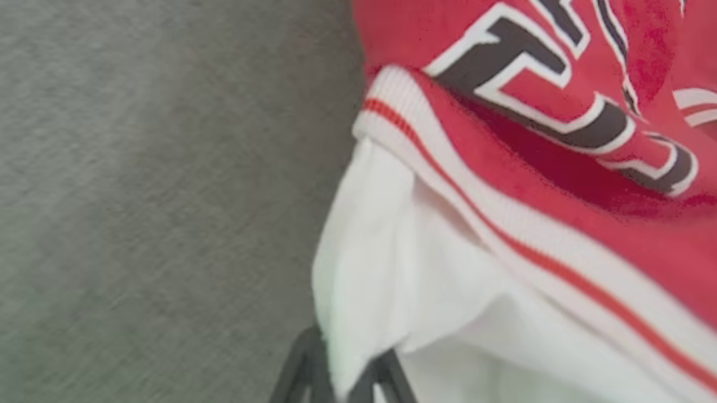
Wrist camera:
[request] Point (256, 265) from point (10, 198), distance?
A. 10.5 centimetres
B. 17.5 centimetres
C. 6.3 centimetres
D. 29.3 centimetres
[reply] C
[request] How much is the distance from point (589, 80) to point (517, 17)?
A. 13.1 centimetres
B. 2.3 centimetres
C. 4.1 centimetres
D. 7.3 centimetres
[reply] B
[request] What distance is there between point (182, 87) and point (25, 137)?
A. 9.2 centimetres
B. 4.4 centimetres
C. 18.9 centimetres
[reply] B
[request] Depth of point (517, 17) from the viewer?
A. 23.6 centimetres
B. 13.6 centimetres
[reply] B
[request] Which object lies further away from the lens, point (507, 177) or point (256, 265)?
A. point (507, 177)
B. point (256, 265)
[reply] B
[request] Is point (10, 198) less than 8 centimetres out from the lens?
A. No
B. Yes
[reply] A
